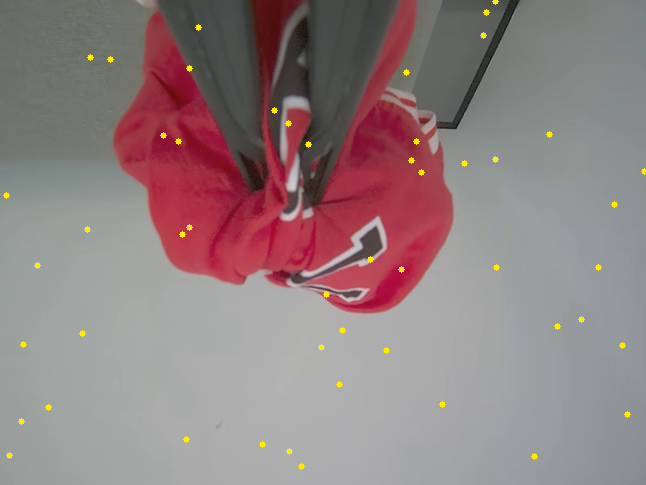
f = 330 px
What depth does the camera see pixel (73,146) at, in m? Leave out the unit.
0.41

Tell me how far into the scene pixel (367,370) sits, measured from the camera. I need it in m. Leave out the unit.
0.42

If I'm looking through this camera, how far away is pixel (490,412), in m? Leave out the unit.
0.41

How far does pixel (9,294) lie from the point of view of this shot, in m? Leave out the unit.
0.40

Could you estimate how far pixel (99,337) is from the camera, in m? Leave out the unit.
0.39

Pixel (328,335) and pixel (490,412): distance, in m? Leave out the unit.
0.21

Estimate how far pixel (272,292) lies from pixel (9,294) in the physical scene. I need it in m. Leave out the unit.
0.37

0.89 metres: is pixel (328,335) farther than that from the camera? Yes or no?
no

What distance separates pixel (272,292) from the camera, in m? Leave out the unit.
0.47

